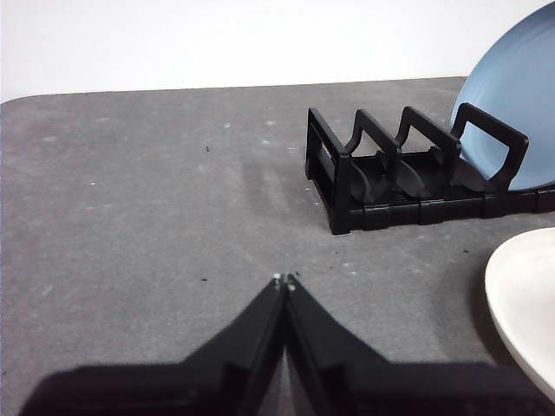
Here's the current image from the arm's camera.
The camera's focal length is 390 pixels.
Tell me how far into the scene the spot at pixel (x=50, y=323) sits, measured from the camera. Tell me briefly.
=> Maybe 266 mm.
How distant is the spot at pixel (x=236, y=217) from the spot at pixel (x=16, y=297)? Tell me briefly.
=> Just about 181 mm.
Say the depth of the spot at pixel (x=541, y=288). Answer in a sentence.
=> The camera is 285 mm from the spot at pixel (x=541, y=288).
